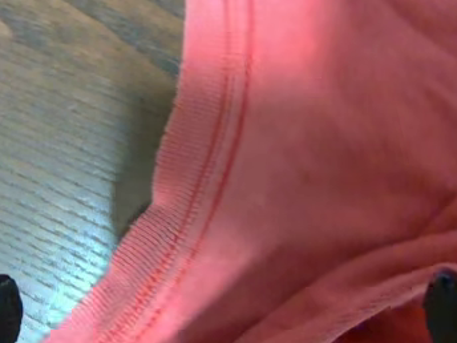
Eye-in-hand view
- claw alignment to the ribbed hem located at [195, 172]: 8 mm left; 4 mm up.
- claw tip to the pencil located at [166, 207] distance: Can't see any pencil.
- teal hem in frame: No.
